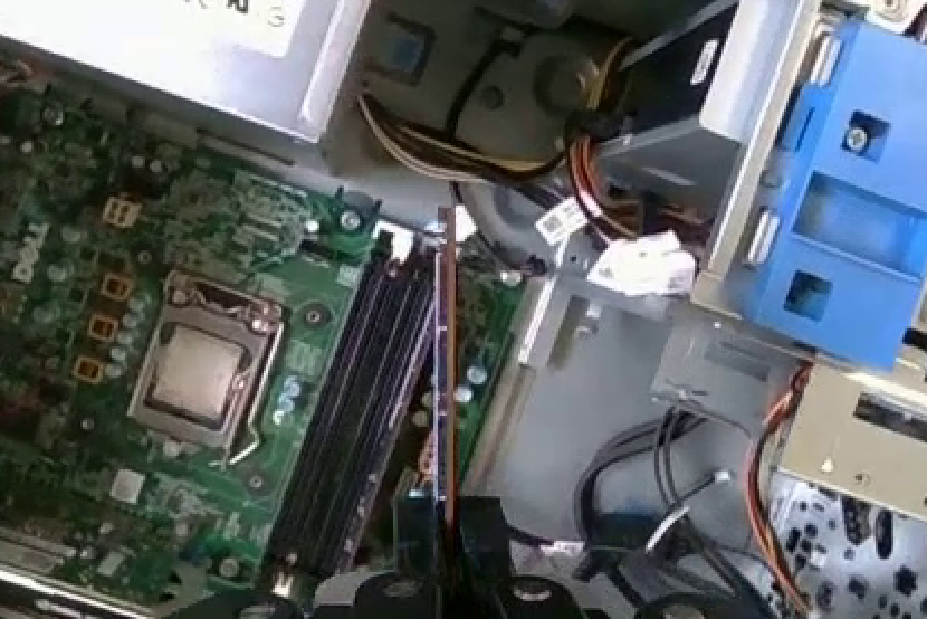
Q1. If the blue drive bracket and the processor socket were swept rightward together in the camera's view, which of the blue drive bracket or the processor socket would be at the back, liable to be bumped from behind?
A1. The processor socket

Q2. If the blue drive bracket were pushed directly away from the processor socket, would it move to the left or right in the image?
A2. Right

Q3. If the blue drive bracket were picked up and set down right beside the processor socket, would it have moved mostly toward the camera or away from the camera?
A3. Away from the camera

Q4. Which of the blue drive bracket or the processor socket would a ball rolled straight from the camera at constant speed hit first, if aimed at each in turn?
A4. The blue drive bracket

